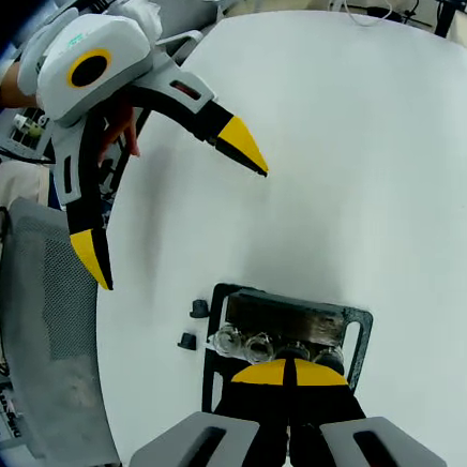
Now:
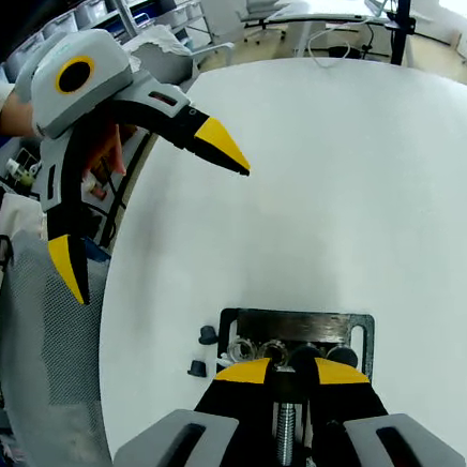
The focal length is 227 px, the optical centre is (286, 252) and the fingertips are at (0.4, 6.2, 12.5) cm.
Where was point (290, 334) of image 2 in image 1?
[281, 329]
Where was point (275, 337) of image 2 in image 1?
[264, 331]
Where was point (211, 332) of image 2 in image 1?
[203, 306]
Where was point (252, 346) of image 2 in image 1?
[239, 338]
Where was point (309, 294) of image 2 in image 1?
[312, 280]
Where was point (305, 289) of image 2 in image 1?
[309, 275]
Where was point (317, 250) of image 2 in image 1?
[328, 237]
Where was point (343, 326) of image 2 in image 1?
[337, 329]
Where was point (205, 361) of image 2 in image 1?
[196, 334]
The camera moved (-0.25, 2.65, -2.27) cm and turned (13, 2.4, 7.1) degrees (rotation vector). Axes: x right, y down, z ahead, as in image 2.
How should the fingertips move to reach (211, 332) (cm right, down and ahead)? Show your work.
Same point in image 1: (203, 306)
Lens distortion: noticeable, but triangulation still works here
Corrected for the turn = (203, 306) rotated by (-13, -2.4, -7.1) degrees = (195, 378)
Disparity in y = 378 - 332 = 46 px
Pixels from centre = 378 - 252 = 126 px
Depth = (focal length · move down - pixels from centre · move ahead) / disparity = (227 · 2.65 - 126 · (-2.27)) / 46 = (601.55 - (-286.02)) / 46 = 887.57 / 46 = 19.3 cm
Right of the camera ≈ -7.0 cm
Down from the camera ≈ 7.4 cm
From the fingertips = (right, down, depth) - fingertips = (-7.0, 7.4, 19.3) - (0.4, 6.2, 12.5) = (-7.4, 1.2, 6.8) cm
Between the fingers? no
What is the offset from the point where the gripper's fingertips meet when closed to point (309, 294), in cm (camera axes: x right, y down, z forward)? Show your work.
Same point in image 1: (312, 280)
Lens distortion: small
Corrected for the turn = (312, 280) rotated by (-13, -2.4, -7.1) degrees = (310, 331)
Disparity in y = 331 - 294 = 37 px
Pixels from centre = 331 - 252 = 79 px
Depth = (focal length · move down - pixels from centre · move ahead) / disparity = (227 · 2.65 - 79 · (-2.27)) / 37 = (601.55 - (-179.33)) / 37 = 780.88 / 37 = 21.1 cm
Right of the camera = (x - centre x) · depth / focal length = (309 - 286) · 21.1 / 227 = 2.1 cm
Down from the camera = (y - centre y) · depth / focal length = (294 - 252) · 21.1 / 227 = 3.9 cm
From the fingertips = (right, down, depth) - fingertips = (2.1, 3.9, 21.1) - (0.4, 6.2, 12.5) = (1.7, -2.3, 8.6) cm
Between the fingers? no
